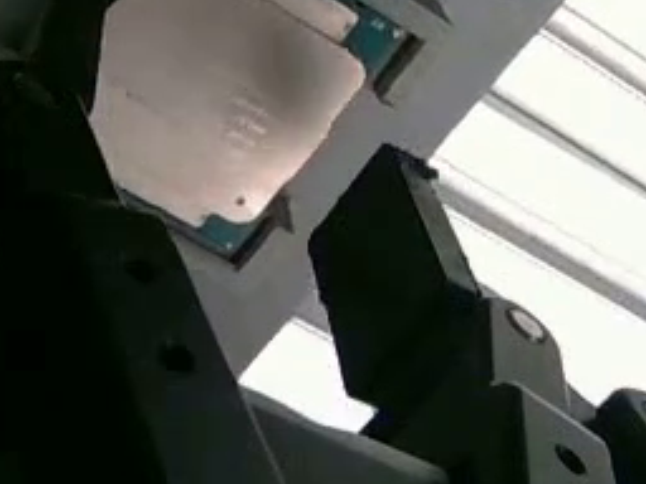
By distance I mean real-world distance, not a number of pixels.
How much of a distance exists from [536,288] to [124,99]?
10.4 cm

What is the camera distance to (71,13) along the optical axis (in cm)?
13.1

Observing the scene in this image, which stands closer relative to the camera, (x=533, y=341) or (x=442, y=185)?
(x=533, y=341)

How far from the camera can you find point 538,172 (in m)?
0.209

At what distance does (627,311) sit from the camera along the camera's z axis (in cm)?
23.2

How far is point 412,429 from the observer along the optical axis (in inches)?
4.52

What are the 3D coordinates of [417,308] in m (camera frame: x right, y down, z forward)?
(0.012, 0.008, 0.131)

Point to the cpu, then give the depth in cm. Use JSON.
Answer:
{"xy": [230, 94], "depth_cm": 16.7}

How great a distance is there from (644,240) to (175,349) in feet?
0.533

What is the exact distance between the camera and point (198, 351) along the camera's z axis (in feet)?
0.264

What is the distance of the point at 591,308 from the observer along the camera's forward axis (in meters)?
0.230

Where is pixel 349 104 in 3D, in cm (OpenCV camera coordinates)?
(0.5, -2.5, 18.5)

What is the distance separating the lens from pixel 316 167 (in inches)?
7.59

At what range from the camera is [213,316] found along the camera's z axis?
21.0cm

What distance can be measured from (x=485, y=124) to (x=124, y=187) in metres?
0.072

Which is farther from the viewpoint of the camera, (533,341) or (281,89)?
(281,89)

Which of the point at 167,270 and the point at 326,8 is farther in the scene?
the point at 326,8

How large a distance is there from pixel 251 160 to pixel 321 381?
0.075 meters
